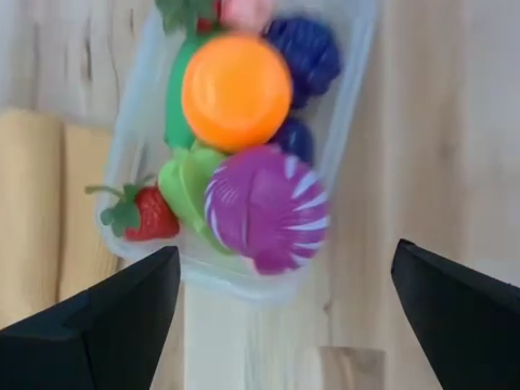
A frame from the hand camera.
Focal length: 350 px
By my estimate, the tupperware near (222, 272) is 9.3 inches from the camera.
Edge to edge, the produce near (265, 196) spans 2.1 inches.
Between the produce near (265, 196) and the strawberry near (141, 218), the one that comes first in depth is the produce.
